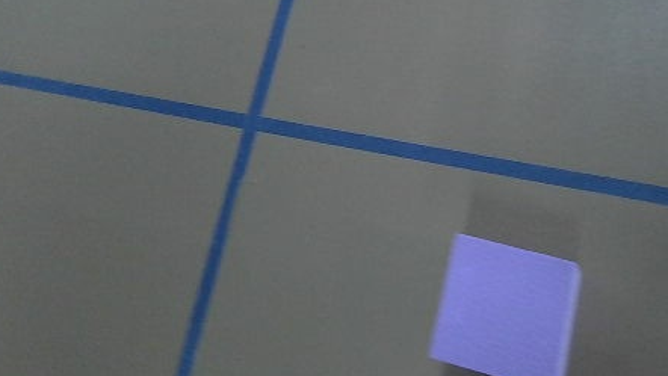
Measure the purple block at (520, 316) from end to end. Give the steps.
Actual span ≈ 6.3 cm
Edges: (442, 297), (571, 329)
Apparent span = √((571 − 442)² + (329 − 297)²) = 133 px
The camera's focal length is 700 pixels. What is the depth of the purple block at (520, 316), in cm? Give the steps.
Depth = focal length × actual span ÷ apparent span = 700 × 6.3 ÷ 133 = 33.2 cm
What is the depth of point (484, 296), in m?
0.337
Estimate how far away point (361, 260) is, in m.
0.418
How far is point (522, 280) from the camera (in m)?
0.336
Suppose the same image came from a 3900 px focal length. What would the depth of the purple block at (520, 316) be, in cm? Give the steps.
Depth = focal length × actual span ÷ apparent span = 3900 × 6.3 ÷ 133 = 184.7 cm
